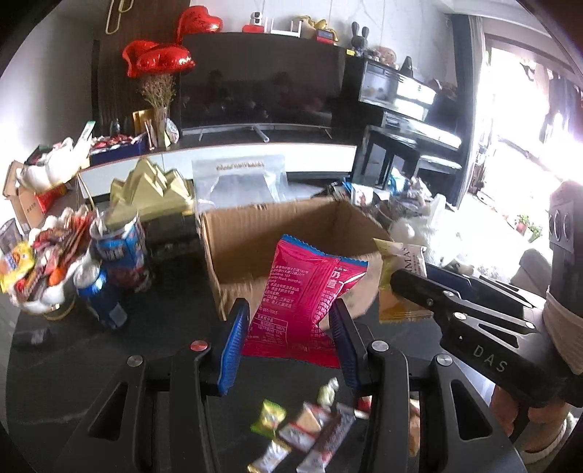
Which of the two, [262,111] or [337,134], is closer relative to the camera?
[262,111]

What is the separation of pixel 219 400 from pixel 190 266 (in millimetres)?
237

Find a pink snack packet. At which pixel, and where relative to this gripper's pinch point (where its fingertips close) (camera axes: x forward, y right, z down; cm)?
[304,295], offset (-1.4, 0.9, -0.9)

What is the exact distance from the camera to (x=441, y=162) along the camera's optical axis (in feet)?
4.96

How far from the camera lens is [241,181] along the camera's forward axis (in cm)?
45.9

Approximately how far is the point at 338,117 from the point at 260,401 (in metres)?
1.89

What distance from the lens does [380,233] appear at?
30.3 centimetres

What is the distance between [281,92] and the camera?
1.32 metres

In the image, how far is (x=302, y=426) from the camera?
21.5cm

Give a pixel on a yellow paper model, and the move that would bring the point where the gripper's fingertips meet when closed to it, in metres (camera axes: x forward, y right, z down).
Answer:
(153, 189), offset (0.242, -0.266, -0.148)

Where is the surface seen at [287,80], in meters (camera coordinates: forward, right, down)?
(1.265, -0.008, -1.187)

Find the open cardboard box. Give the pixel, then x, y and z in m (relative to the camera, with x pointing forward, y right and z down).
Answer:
(248, 233), at (0.338, -0.062, -0.021)

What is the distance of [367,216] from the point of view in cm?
32.6

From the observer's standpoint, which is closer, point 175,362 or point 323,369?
point 175,362

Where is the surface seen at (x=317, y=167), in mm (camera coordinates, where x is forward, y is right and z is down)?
(1498, 199, -562)

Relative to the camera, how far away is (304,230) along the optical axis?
378mm

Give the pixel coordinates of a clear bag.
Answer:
[241,178]

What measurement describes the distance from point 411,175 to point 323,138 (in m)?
0.78

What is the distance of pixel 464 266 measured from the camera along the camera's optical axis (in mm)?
457

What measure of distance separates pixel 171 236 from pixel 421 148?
1.95 m

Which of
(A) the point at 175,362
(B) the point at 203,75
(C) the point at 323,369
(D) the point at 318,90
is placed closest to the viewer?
(A) the point at 175,362
